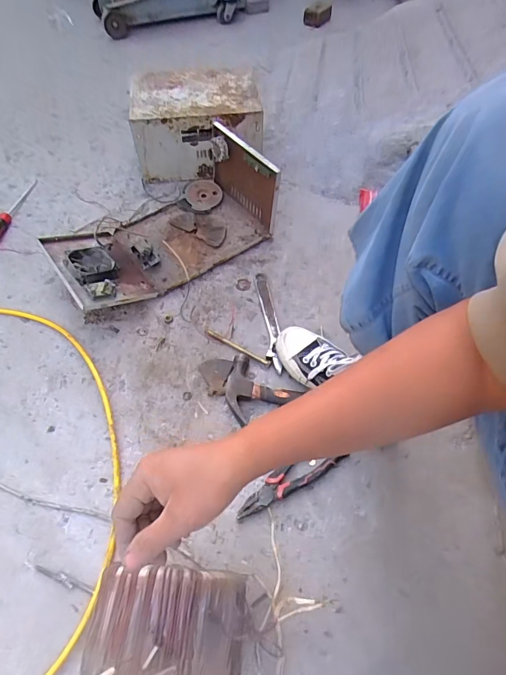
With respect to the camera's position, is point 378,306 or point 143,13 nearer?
point 378,306

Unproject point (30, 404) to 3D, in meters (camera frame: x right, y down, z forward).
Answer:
(-0.374, 0.112, 0.671)

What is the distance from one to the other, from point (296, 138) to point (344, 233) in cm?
32.8

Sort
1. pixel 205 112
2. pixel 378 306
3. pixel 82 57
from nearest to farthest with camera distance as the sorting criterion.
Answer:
pixel 378 306
pixel 205 112
pixel 82 57

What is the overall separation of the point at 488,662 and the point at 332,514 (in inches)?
9.48

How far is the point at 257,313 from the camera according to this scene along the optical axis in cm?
79.4

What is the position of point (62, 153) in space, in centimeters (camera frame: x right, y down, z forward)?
(-48.9, -47.1, 102.1)

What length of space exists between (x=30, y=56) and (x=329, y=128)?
87.4 centimetres

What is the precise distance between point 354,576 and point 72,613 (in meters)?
0.38

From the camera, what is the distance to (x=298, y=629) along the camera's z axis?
0.52m

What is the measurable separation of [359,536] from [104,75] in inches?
56.63

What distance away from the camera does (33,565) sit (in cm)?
54.6

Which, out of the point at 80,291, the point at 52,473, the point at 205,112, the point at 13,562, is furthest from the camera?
the point at 205,112

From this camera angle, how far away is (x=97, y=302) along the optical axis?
72.1cm

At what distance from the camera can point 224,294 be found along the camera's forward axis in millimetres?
819

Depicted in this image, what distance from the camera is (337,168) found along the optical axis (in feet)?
3.23

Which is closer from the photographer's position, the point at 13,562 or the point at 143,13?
the point at 13,562

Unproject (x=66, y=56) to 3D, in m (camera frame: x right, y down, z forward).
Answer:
(-0.581, -0.874, 1.238)

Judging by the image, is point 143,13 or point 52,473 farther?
point 143,13

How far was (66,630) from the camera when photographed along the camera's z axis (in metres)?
0.51

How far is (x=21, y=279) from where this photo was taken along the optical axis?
0.81m

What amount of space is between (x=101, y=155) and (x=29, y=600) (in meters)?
0.97

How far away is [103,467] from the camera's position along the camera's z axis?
622 mm
